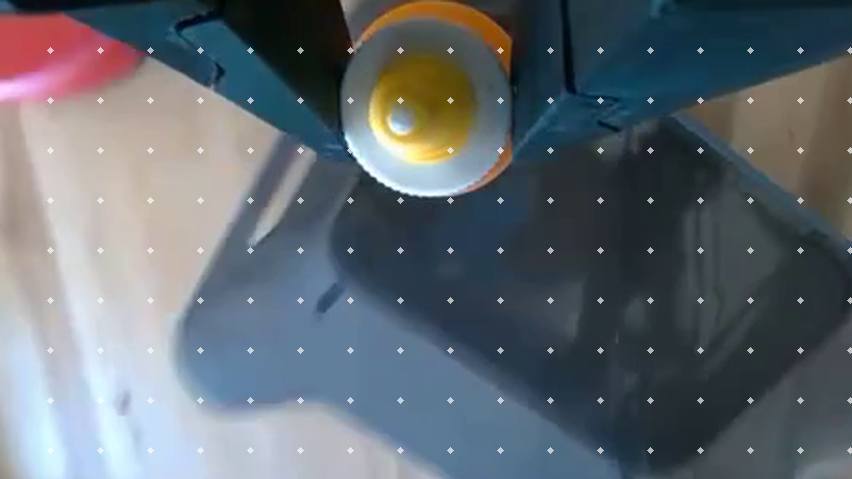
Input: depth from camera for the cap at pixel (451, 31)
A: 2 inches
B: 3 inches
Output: B
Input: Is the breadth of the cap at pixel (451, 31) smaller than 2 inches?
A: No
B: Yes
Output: B
